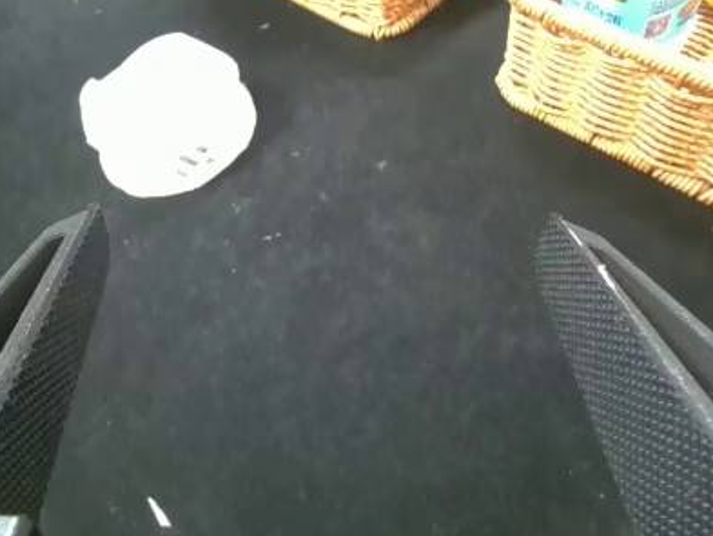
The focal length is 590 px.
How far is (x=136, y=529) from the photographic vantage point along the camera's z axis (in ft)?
0.83

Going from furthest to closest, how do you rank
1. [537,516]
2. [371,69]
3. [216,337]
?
1. [371,69]
2. [216,337]
3. [537,516]

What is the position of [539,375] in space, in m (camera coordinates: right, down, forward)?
(0.078, 0.046, 0.267)

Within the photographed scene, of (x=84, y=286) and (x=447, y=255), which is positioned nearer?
(x=84, y=286)

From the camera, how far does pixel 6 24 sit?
0.46 metres

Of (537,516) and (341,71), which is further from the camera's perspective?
(341,71)

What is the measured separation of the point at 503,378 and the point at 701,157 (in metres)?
0.13

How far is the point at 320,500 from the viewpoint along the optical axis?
252 millimetres

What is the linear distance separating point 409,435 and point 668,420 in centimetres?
18.1

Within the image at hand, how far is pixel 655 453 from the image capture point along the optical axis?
91 mm

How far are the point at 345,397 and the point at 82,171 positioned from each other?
23.1cm

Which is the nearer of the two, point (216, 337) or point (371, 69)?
point (216, 337)

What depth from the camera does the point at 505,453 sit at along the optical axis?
0.25 m

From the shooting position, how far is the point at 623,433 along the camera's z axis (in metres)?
0.10

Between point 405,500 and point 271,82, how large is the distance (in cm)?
26.4

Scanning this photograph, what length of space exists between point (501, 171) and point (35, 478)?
0.28 m

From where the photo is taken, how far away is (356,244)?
311mm

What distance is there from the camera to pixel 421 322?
11.25 inches

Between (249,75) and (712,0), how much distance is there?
0.877 feet

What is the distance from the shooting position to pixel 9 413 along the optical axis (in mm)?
74

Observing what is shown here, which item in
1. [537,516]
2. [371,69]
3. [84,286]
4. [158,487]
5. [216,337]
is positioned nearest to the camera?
[84,286]

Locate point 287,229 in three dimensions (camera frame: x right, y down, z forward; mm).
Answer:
(-38, -21, 322)

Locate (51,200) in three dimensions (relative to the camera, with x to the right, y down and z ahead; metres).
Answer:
(-0.195, -0.043, 0.355)
